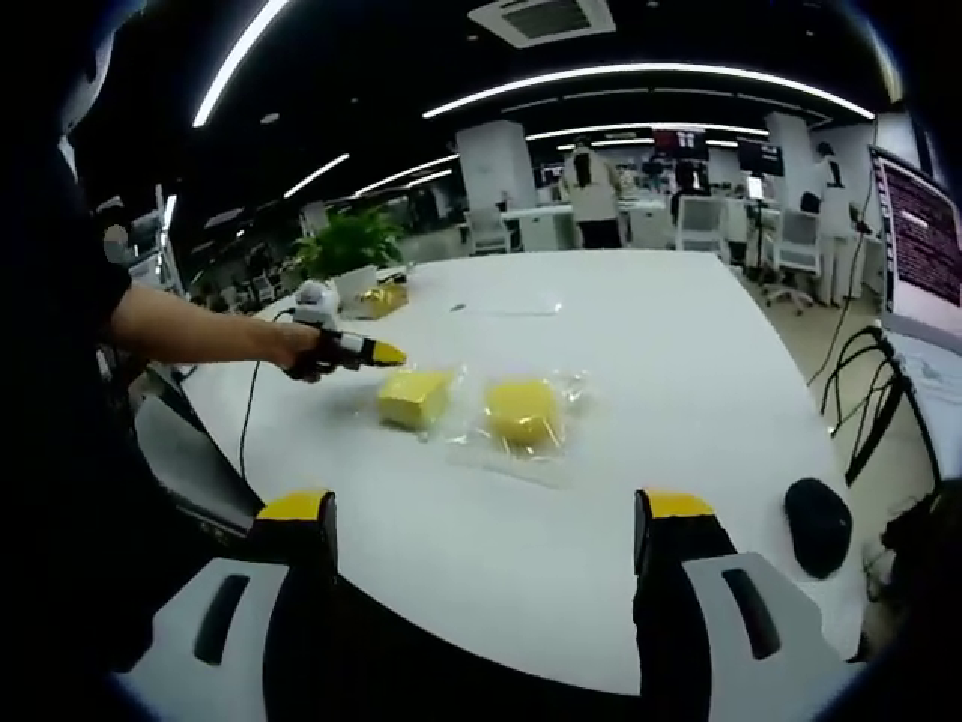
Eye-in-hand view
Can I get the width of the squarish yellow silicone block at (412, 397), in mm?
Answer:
roughly 91 mm
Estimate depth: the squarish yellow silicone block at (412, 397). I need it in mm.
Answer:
Roughly 385 mm.
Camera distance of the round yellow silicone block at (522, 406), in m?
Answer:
Close to 0.331 m.
